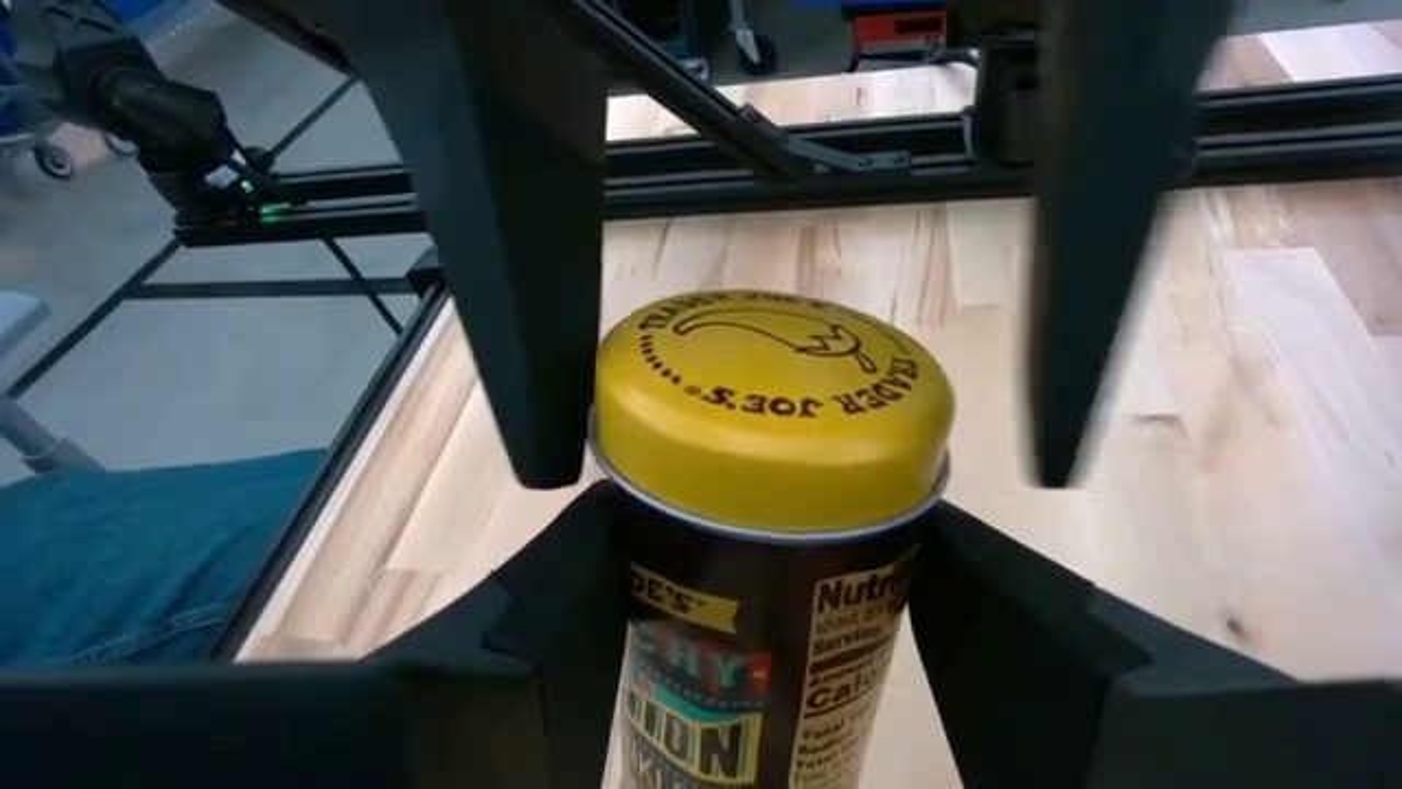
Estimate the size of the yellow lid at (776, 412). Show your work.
Real span ≈ 4.3 cm
Edge pixels: (596, 387), (948, 437)
Apparent span = sqrt((948 - 596)^2 + (437 - 387)^2) = 356 px
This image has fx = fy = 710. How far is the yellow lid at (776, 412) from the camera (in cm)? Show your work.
Depth = focal length * real span / apparent span = 710 * 4.3 / 356 = 8.6 cm
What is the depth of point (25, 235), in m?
2.547
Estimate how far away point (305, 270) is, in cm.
204.9
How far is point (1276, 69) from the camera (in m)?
0.471
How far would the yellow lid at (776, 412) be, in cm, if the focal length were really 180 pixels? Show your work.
Depth = focal length * real span / apparent span = 180 * 4.3 / 356 = 2.2 cm
